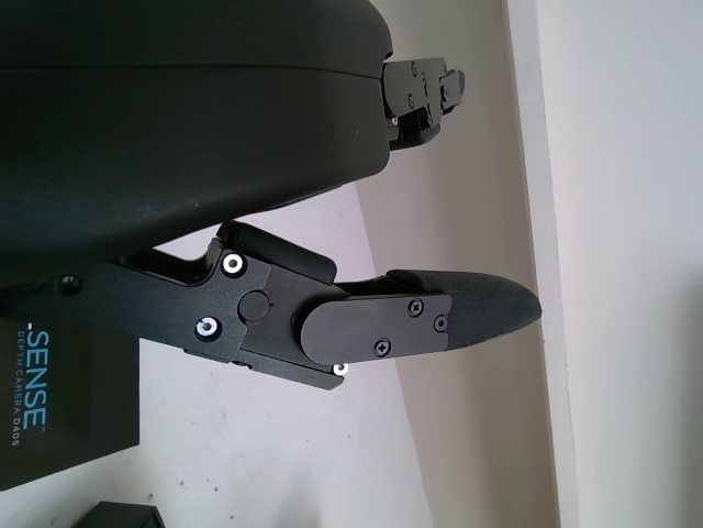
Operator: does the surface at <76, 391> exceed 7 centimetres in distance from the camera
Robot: yep
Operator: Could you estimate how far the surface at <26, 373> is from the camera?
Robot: 11.2 centimetres
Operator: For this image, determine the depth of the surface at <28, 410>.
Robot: 11.1 centimetres
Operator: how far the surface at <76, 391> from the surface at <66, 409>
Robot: 0.6 centimetres
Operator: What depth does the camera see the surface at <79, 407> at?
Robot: 12.4 centimetres
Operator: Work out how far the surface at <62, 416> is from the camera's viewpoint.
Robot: 11.9 centimetres
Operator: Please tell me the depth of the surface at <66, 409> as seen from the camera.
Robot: 12.0 centimetres
